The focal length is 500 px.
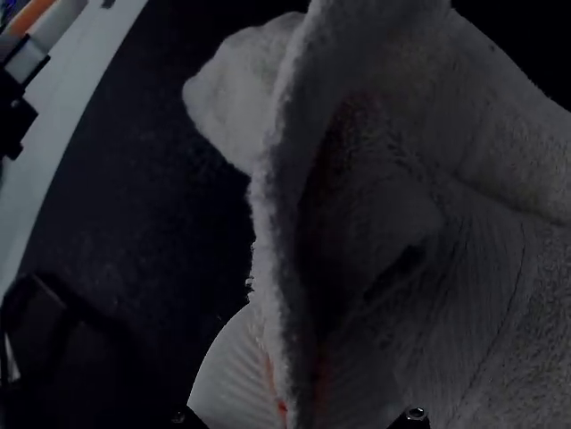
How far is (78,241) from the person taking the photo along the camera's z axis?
0.398 meters

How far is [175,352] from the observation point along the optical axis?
0.286 metres

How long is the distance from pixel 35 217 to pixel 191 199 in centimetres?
33.1

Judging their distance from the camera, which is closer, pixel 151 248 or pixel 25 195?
pixel 151 248

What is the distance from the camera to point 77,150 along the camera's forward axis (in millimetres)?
444

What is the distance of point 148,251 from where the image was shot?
1.067 feet

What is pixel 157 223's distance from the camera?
325mm

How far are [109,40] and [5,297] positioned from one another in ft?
1.049

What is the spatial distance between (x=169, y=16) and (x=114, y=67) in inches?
3.34

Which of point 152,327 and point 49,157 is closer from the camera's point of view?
point 152,327

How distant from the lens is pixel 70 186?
0.434 m

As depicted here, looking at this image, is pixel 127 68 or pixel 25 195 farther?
pixel 25 195

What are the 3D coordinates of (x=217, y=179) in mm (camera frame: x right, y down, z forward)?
(-45, -27, 297)

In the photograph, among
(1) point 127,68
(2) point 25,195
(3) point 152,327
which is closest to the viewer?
(3) point 152,327

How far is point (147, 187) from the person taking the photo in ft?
1.127

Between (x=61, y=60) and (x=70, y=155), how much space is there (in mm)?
270

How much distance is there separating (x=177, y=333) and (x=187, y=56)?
20.5 centimetres

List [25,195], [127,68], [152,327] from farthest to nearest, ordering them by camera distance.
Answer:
[25,195] → [127,68] → [152,327]

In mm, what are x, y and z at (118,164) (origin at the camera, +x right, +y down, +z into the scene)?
(-142, -49, 381)

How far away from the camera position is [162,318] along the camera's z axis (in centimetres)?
30.0

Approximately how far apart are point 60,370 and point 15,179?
376mm

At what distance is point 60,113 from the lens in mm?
552

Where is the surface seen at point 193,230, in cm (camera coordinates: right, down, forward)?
(-6.1, 0.4, 29.9)
